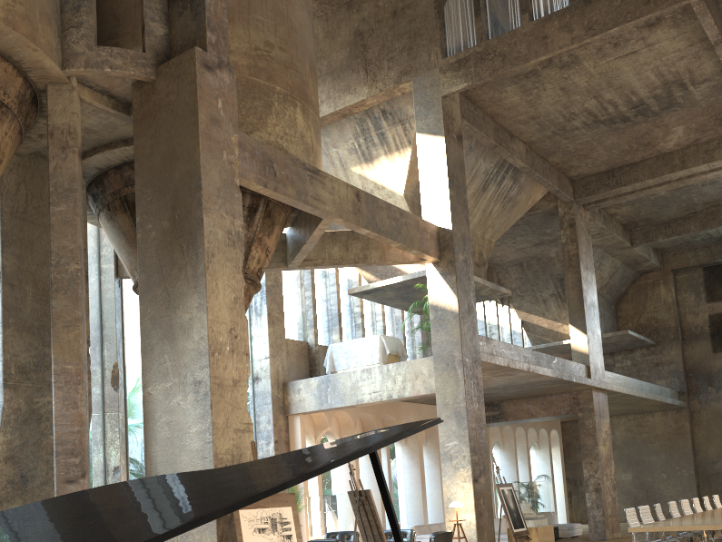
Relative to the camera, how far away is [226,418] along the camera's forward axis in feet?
27.3

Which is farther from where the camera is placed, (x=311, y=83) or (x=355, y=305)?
(x=355, y=305)

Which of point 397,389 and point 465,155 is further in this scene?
point 465,155

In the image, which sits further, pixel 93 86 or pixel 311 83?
pixel 311 83

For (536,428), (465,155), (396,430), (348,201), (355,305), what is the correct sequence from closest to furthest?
(396,430), (348,201), (465,155), (355,305), (536,428)

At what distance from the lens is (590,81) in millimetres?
16772

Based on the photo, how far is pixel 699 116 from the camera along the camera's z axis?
1864 centimetres

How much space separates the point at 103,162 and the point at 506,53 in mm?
7461

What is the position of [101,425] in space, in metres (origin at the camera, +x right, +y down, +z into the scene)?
(-12.75, 7.50, 38.34)

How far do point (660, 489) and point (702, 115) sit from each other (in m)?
14.3

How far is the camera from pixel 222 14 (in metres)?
9.81

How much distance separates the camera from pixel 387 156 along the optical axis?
17458mm

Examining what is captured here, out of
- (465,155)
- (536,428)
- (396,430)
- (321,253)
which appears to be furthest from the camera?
(536,428)

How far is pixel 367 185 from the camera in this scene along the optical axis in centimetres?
1796

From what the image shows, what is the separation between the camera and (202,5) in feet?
31.5

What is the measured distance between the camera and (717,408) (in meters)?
27.1

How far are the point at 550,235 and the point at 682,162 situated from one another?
16.0 feet

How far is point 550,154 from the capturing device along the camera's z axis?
20.0 m

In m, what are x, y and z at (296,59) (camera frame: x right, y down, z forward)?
(-0.97, -3.10, 12.62)

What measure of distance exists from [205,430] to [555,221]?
1682cm

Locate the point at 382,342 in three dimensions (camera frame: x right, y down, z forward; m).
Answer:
(0.46, 1.49, 16.66)

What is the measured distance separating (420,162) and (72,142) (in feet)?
25.3

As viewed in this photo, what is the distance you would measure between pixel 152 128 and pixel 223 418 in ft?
11.5
